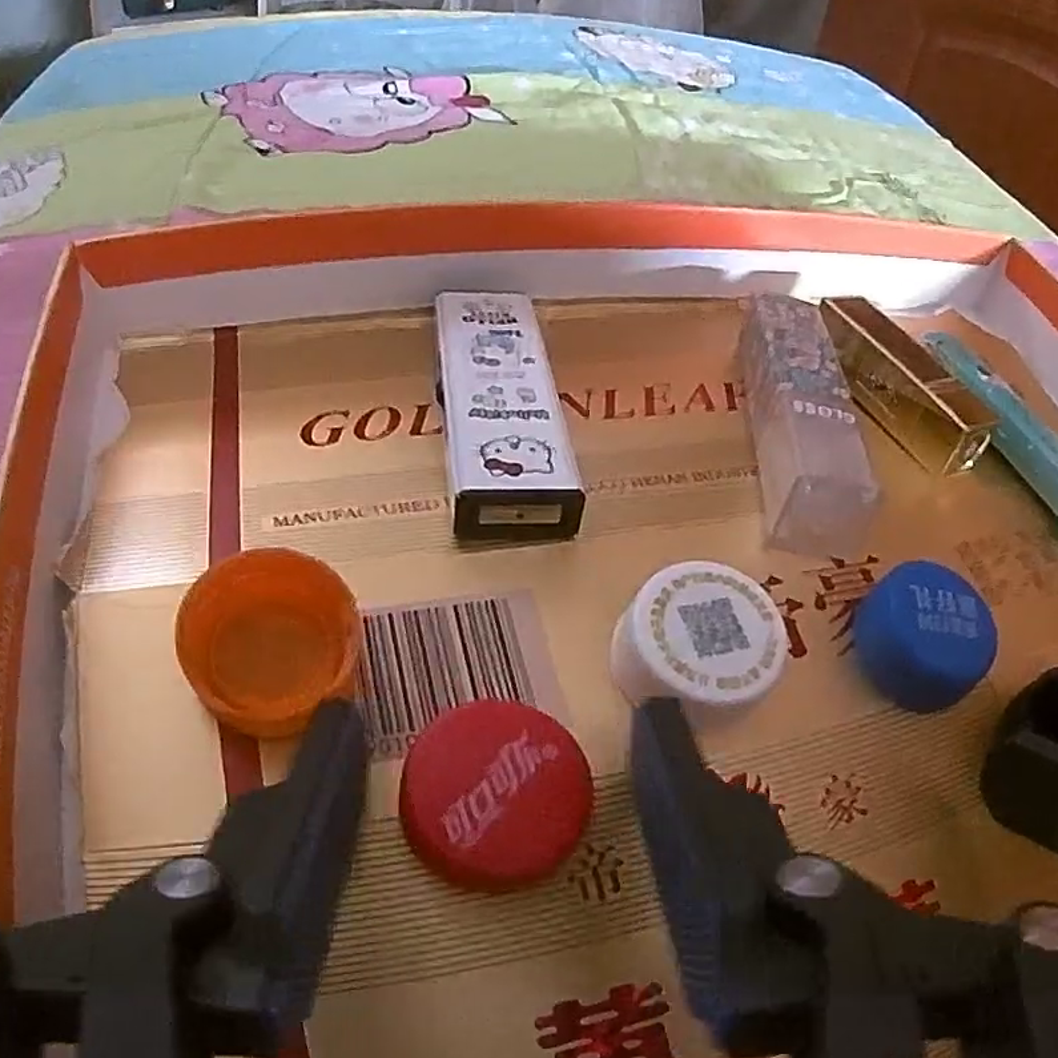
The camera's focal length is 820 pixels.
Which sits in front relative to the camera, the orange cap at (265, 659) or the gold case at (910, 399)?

orange cap

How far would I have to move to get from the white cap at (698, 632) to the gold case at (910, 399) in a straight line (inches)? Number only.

4.1

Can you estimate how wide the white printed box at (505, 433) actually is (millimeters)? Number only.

25

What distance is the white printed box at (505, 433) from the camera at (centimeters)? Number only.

16.4

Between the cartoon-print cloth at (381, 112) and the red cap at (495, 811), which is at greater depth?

cartoon-print cloth

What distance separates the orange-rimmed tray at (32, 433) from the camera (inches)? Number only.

5.4

